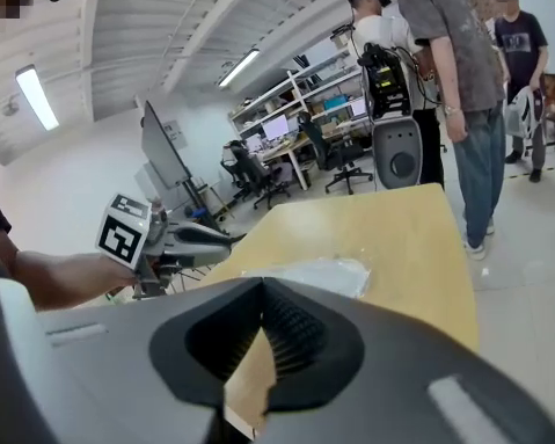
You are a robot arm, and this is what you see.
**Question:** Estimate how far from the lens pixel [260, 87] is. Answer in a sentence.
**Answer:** The scene depth at pixel [260, 87] is 3.93 metres.

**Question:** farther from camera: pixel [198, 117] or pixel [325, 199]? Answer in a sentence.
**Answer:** Of the two, pixel [198, 117] and pixel [325, 199], the farther is pixel [198, 117].

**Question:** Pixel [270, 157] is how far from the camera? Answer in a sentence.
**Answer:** The camera sees pixel [270, 157] at a depth of 2.70 metres.

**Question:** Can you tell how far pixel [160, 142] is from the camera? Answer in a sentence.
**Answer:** The depth of pixel [160, 142] is 1.20 metres.

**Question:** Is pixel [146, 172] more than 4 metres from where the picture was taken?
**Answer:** No.

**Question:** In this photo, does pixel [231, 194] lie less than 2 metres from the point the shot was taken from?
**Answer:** No.

